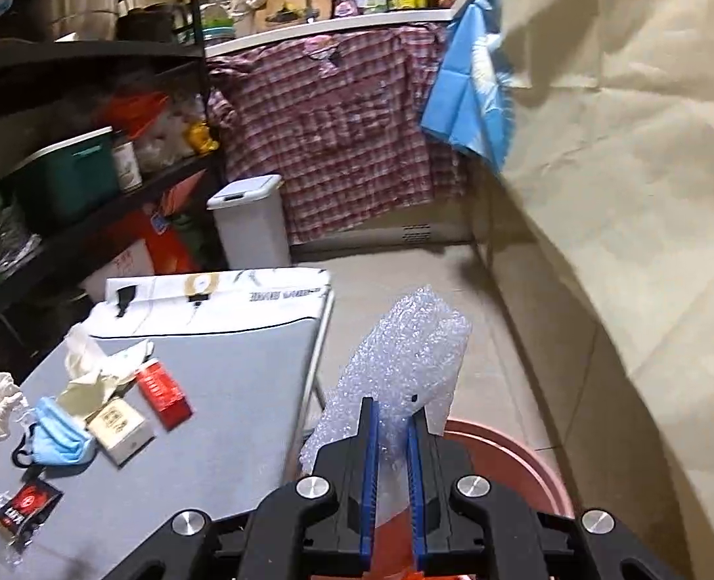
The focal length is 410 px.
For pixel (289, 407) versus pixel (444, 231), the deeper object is pixel (444, 231).
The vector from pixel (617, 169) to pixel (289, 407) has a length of 13.5 inches.
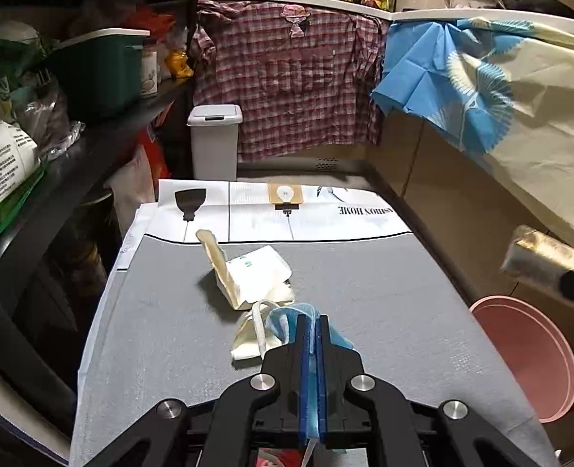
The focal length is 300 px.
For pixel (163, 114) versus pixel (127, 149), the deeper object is pixel (163, 114).
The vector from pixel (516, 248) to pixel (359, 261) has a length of 10.8 inches.
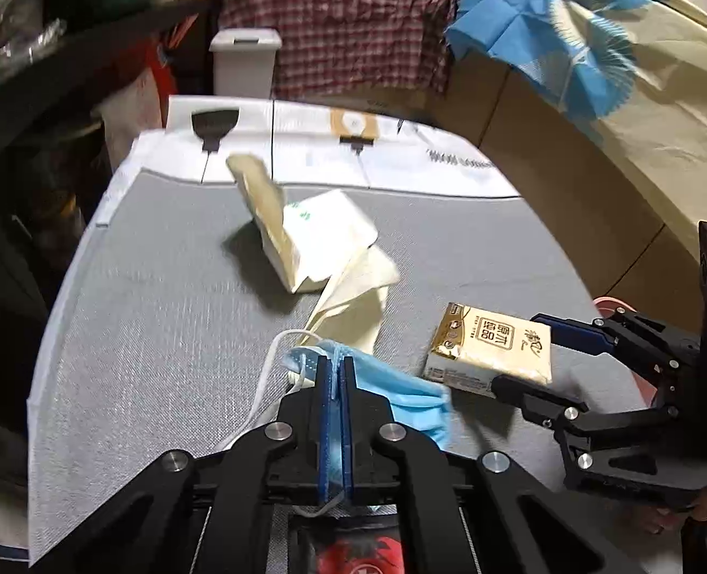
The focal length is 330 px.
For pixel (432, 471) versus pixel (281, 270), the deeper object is pixel (281, 270).
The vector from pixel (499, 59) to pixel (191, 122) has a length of 29.6 inches.
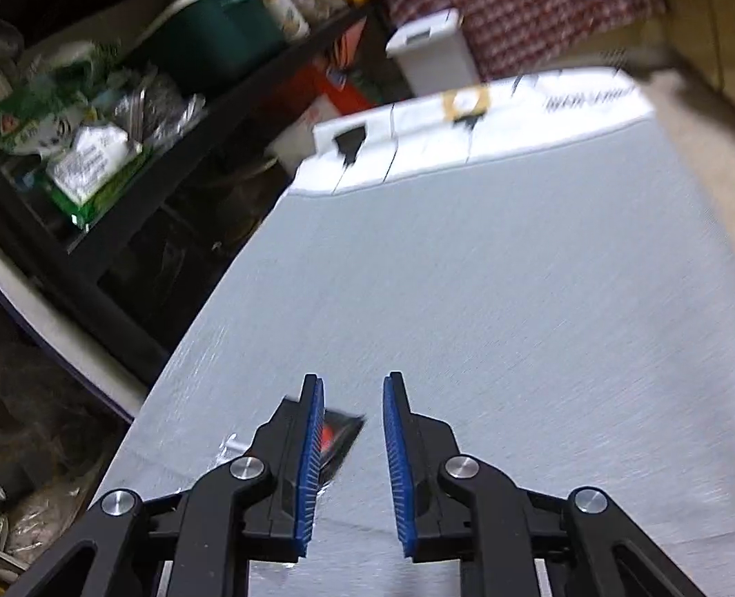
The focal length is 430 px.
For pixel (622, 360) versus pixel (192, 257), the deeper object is pixel (192, 257).
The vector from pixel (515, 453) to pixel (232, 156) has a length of 26.7 inches.
